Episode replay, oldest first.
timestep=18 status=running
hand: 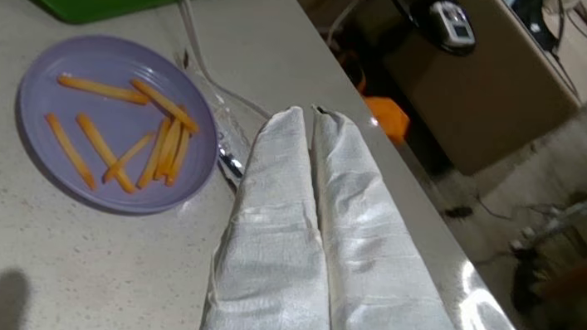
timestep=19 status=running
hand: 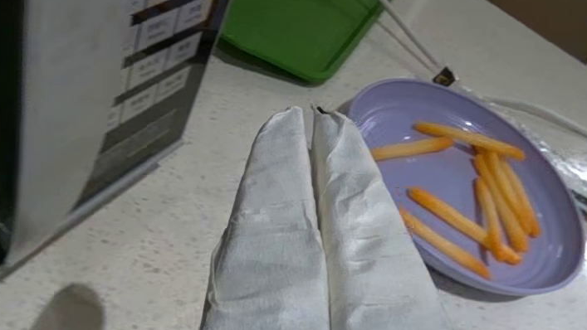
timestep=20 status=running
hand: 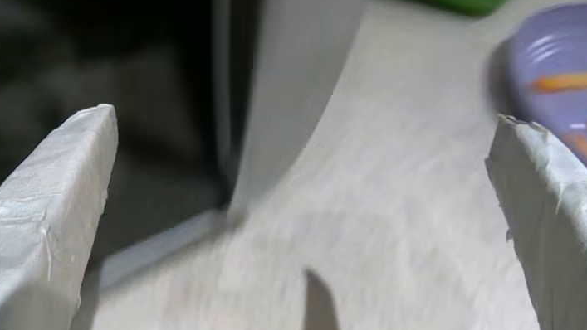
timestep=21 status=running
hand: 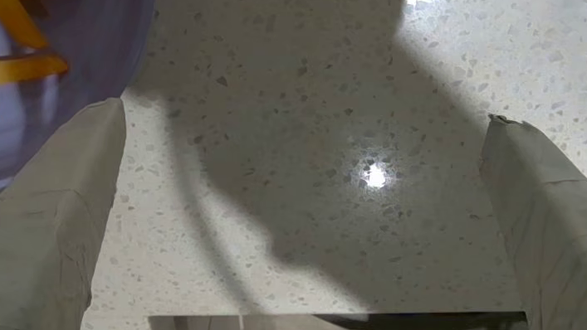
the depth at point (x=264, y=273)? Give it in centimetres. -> ~25 centimeters
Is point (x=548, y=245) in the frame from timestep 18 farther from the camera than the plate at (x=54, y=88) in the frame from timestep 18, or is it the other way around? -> point (x=548, y=245) in the frame from timestep 18
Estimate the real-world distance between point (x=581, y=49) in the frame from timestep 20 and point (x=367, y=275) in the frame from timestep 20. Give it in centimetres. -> ~23 centimeters
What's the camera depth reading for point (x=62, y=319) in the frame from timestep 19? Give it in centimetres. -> ~25 centimeters
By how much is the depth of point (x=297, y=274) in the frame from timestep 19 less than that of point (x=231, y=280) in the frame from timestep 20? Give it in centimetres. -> 15 centimeters
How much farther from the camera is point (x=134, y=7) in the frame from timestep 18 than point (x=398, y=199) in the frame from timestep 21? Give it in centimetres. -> 33 centimeters
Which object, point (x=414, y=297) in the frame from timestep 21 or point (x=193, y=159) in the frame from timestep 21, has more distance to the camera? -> point (x=414, y=297) in the frame from timestep 21
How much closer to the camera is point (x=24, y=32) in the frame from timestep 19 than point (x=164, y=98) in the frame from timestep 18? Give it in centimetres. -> 41 centimeters
